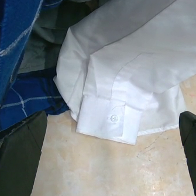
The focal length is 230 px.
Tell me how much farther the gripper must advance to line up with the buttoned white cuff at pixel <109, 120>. Approx. 4.4 in
